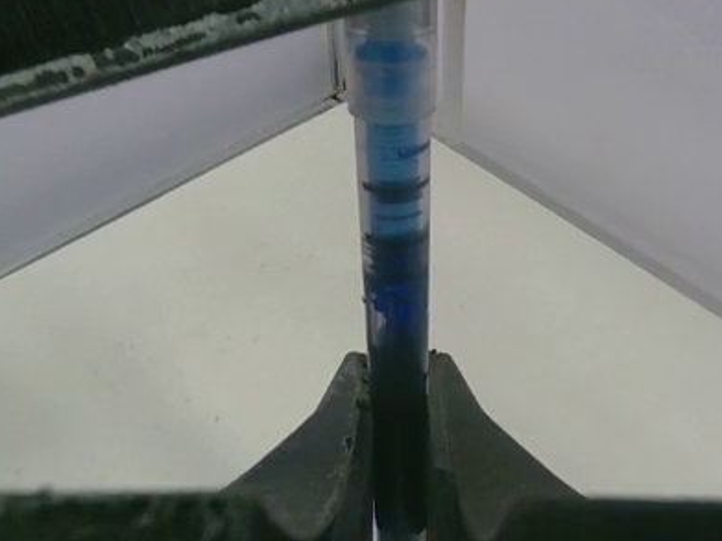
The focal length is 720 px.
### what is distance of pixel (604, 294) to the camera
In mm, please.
721 mm from the camera.

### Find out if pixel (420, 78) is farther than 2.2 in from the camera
yes

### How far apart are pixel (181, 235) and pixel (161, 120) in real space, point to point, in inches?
~6.8 in

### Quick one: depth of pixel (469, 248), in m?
Maybe 0.771 m.

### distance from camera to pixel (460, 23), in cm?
The depth is 81.3 cm.

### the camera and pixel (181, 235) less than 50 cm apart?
no

